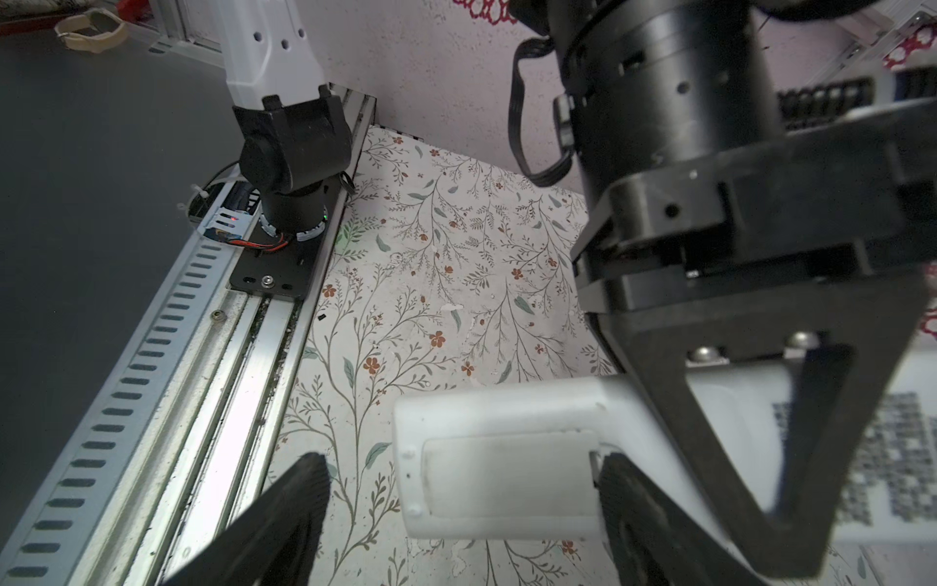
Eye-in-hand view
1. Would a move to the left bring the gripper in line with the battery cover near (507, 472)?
no
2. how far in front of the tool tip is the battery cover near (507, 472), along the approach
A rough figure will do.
Close to 1 cm.
